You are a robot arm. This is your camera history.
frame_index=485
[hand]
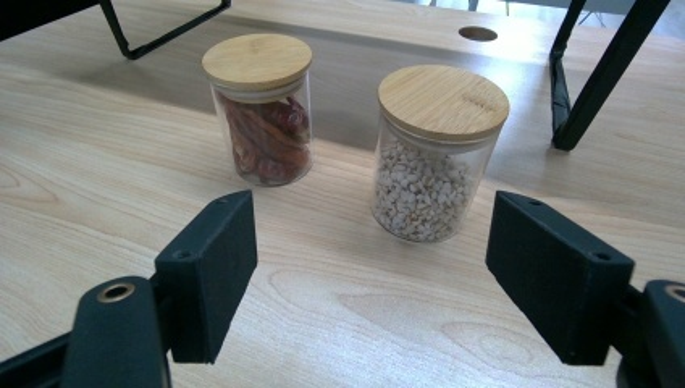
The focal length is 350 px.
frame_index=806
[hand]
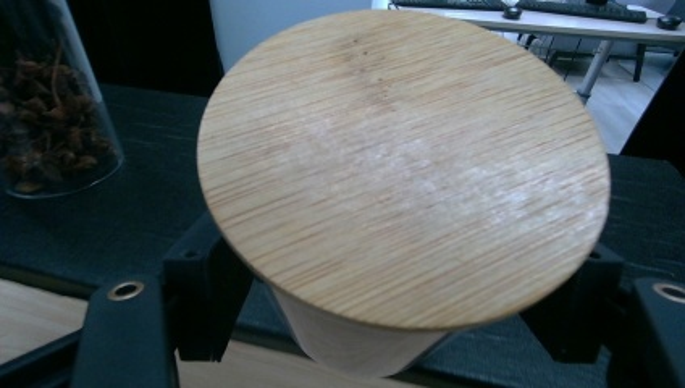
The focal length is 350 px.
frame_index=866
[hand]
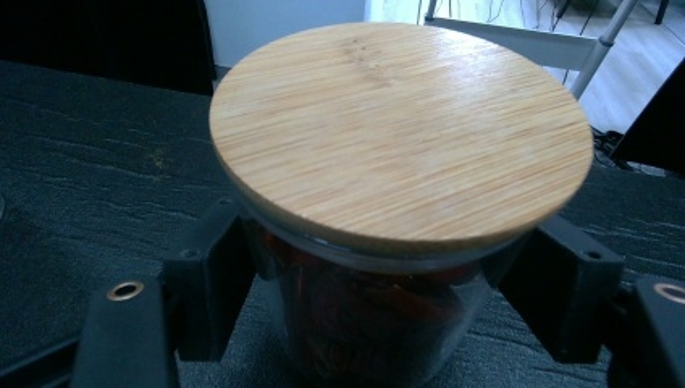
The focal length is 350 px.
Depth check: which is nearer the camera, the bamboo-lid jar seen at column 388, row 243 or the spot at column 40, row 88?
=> The bamboo-lid jar seen at column 388, row 243.
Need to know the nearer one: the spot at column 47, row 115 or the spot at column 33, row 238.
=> The spot at column 33, row 238.
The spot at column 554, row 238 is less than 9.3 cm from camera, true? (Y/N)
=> Y.
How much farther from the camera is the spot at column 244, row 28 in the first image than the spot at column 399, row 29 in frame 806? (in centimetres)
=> 37.4 cm.
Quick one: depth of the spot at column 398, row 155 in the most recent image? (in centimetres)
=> Approx. 6.2 cm.
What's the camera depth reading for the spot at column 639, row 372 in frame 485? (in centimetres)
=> Approx. 6.4 cm.
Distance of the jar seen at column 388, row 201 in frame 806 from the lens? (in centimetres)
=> Approx. 6.1 cm.
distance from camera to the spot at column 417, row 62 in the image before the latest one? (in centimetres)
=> Approx. 7.9 cm.
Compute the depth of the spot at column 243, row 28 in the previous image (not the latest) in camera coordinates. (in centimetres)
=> Approx. 159.5 cm.
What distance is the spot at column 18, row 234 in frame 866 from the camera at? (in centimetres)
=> Approx. 13.6 cm.
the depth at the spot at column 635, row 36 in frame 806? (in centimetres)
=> Approx. 123.7 cm.
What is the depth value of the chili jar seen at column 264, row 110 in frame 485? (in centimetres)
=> Approx. 21.3 cm.
